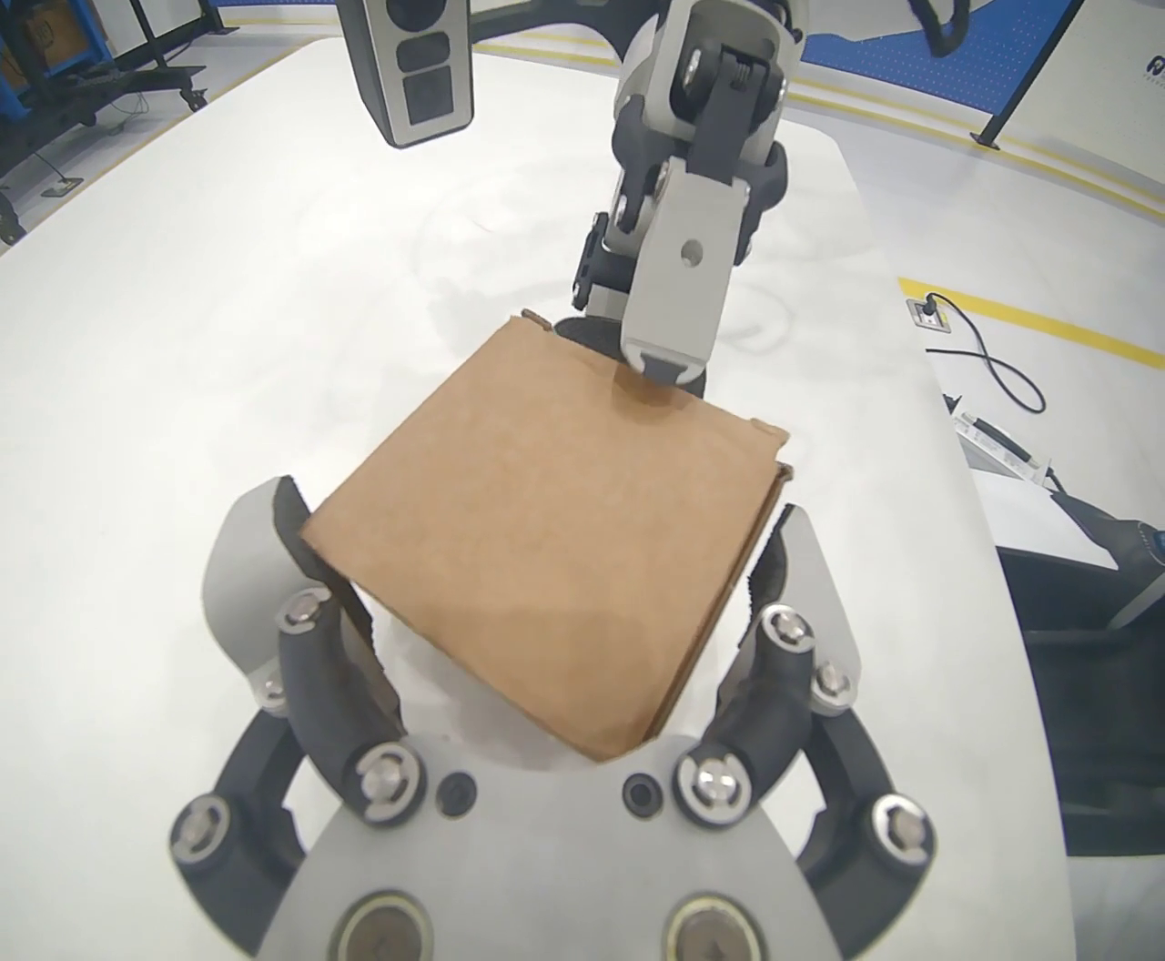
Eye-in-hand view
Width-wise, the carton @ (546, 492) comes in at 8.3 cm.
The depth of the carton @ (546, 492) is 9.6 cm.
